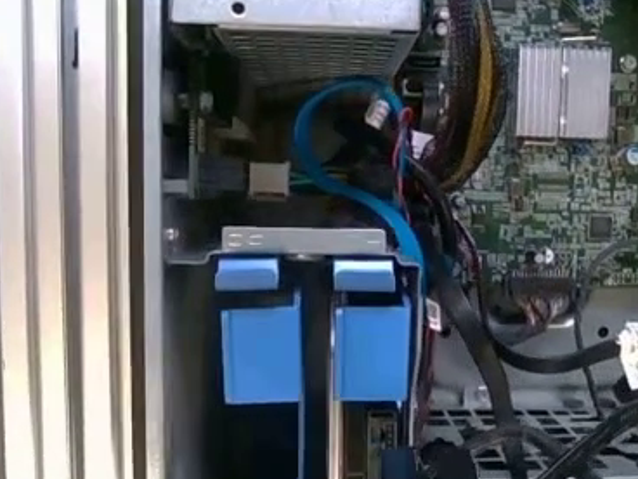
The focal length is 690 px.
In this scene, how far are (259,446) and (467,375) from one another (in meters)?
0.11

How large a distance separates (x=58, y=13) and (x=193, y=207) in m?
0.18

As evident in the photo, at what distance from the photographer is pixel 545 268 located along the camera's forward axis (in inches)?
12.60

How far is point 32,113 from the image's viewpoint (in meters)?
0.34

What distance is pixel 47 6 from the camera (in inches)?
13.19

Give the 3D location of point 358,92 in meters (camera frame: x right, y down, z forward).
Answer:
(0.014, -0.051, 0.242)

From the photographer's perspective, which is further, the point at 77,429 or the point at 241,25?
the point at 77,429

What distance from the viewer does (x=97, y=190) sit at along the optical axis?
0.34 meters

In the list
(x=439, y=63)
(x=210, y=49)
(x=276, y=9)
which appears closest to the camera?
(x=276, y=9)

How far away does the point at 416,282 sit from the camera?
0.19 meters

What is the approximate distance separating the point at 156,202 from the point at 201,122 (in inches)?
1.54

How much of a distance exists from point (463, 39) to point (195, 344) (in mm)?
137

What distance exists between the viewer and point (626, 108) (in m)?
0.31

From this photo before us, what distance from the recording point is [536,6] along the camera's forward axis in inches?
12.28

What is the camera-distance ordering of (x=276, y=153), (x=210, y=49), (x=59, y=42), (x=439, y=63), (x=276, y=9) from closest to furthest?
(x=276, y=9), (x=210, y=49), (x=276, y=153), (x=439, y=63), (x=59, y=42)

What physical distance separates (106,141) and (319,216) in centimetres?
14.7

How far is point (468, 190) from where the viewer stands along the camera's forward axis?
1.043ft

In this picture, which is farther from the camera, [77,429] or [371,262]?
[77,429]

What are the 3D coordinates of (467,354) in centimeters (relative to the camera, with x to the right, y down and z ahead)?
(7.4, 5.7, 33.4)

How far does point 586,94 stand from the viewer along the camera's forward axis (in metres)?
0.30

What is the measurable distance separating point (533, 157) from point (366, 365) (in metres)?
0.17

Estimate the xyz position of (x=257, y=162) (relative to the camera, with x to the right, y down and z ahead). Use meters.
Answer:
(-0.022, -0.028, 0.250)

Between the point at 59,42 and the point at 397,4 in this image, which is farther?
the point at 59,42
